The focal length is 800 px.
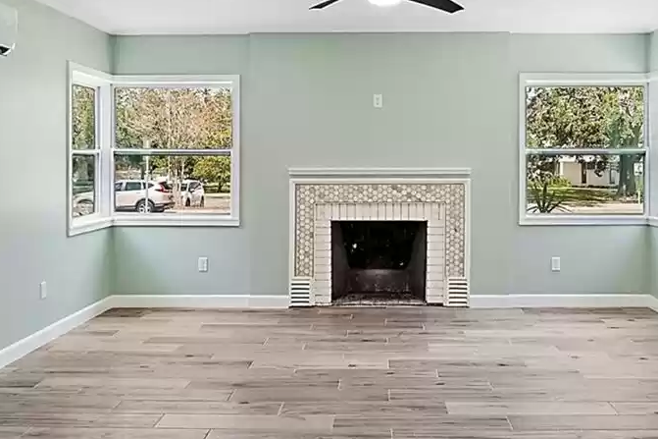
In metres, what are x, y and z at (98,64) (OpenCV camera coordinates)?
(-1.93, -1.32, 6.78)

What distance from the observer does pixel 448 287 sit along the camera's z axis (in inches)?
279

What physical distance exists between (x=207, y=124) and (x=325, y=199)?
4.12 feet

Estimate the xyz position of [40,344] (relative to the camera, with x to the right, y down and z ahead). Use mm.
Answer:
(-1986, 846, 5744)

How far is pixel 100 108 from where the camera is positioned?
7.08m

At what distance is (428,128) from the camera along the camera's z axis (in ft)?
22.7

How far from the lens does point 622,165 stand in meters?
7.06

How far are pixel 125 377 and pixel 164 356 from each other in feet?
1.77

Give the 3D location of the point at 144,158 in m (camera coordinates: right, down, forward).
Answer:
(-1.65, -0.56, 7.27)

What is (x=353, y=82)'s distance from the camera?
6.90 metres

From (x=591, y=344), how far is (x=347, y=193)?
2.46 metres

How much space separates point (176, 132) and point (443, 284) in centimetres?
274

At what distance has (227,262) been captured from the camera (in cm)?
718

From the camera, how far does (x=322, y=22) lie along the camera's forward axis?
21.2 ft

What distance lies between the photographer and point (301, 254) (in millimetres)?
7146

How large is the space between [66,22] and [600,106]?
4.53 meters

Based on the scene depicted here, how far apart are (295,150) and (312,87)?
1.86ft

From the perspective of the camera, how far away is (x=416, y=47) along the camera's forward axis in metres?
6.83
